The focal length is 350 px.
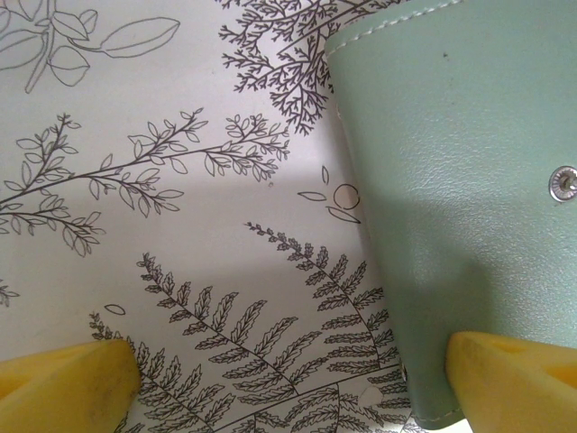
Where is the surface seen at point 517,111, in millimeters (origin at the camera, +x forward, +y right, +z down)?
(82, 54, -25)

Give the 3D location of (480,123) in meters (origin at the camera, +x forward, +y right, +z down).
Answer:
(0.082, 0.044, -0.022)

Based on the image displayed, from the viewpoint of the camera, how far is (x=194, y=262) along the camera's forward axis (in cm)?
9.3

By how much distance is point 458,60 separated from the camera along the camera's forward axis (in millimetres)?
81

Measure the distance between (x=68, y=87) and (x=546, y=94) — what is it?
11.7 centimetres

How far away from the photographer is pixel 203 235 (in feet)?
0.305

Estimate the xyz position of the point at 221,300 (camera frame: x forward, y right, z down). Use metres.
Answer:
(0.094, -0.019, 0.022)

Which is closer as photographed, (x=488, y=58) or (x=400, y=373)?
(x=488, y=58)

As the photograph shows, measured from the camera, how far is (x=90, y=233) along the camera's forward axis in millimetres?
89

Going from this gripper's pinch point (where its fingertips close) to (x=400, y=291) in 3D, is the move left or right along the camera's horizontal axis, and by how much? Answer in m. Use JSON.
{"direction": "right", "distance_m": 0.026}

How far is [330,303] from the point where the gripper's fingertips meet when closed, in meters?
0.014

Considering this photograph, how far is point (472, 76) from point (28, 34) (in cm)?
10.8

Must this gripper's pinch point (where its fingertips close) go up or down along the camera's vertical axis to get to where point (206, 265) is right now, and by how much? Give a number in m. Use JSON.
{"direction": "up", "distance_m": 0.021}

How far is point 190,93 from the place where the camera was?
3.60 inches

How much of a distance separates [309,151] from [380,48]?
0.031 metres

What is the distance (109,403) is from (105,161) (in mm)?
60

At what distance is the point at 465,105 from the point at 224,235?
0.067 meters

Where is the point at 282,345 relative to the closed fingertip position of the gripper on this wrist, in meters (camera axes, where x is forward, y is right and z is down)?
(0.003, -0.004, 0.001)

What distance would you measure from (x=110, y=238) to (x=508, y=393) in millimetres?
99

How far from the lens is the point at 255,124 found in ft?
0.308

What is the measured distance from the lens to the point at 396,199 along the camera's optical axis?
0.277ft

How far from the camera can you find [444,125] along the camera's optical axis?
0.082 meters

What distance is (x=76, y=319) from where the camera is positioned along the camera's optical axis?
0.293 feet
